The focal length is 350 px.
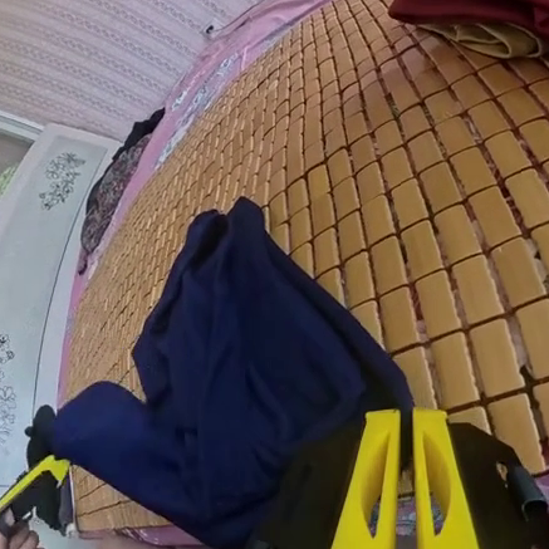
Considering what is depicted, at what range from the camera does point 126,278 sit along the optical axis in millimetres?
780

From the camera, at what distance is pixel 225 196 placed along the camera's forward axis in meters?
0.487

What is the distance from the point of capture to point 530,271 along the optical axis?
14.8 cm

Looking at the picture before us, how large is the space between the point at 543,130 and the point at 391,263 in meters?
0.131

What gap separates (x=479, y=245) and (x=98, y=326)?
0.927 meters

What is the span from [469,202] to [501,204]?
2.1 centimetres

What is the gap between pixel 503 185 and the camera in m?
0.183

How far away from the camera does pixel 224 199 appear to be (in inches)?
19.03

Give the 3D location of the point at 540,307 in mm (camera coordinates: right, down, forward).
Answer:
(123, 7, 136)

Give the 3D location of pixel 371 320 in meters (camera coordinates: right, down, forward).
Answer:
(0.059, 0.027, 0.213)

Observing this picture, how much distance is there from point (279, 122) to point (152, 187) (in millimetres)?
568

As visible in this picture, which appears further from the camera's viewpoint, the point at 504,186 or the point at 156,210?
the point at 156,210

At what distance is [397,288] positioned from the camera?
20.8 centimetres

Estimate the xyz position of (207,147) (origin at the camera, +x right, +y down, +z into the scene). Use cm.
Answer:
(-12.8, -23.2, 66.8)

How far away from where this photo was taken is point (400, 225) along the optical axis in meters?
0.227

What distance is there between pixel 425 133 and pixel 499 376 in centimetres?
19.0

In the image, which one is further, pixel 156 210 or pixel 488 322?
pixel 156 210

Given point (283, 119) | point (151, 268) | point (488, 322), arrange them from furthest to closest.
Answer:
point (151, 268), point (283, 119), point (488, 322)

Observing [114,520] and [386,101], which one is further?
[114,520]

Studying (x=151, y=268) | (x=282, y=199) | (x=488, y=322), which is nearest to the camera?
(x=488, y=322)

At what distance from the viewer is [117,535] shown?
0.500 metres

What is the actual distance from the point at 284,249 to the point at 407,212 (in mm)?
121

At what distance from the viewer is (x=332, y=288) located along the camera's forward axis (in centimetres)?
25.1
